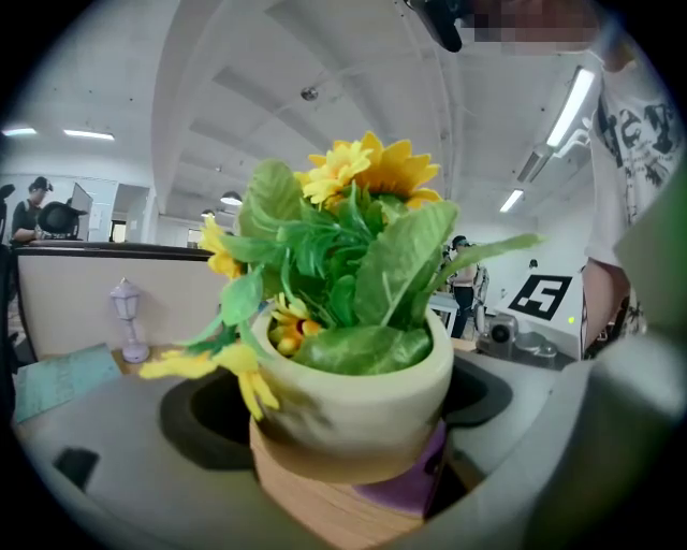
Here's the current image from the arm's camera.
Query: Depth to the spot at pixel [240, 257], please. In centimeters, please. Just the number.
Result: 8.4
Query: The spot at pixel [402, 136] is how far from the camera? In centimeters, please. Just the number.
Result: 251.9
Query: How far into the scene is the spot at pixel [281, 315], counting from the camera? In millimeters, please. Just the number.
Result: 91
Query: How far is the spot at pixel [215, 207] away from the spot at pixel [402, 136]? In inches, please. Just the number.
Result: 255.0
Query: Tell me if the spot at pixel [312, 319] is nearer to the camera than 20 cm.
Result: yes
